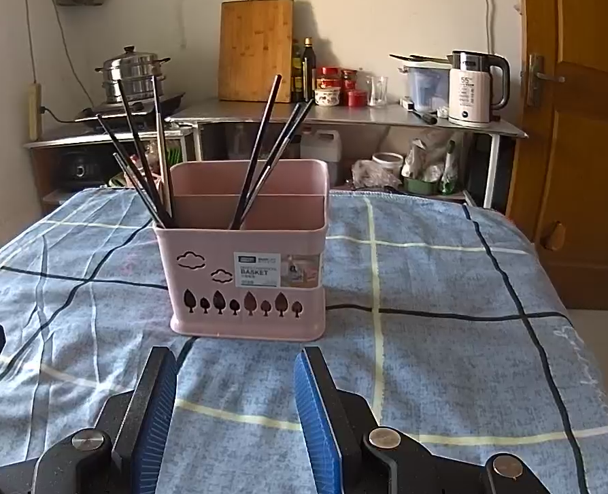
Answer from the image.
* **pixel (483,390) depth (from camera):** 0.31 m
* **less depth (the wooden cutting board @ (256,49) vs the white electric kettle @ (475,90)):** the white electric kettle
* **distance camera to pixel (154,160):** 1.46 m
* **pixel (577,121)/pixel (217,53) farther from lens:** pixel (217,53)
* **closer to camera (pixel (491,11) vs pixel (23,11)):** pixel (23,11)
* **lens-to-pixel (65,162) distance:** 1.56 m
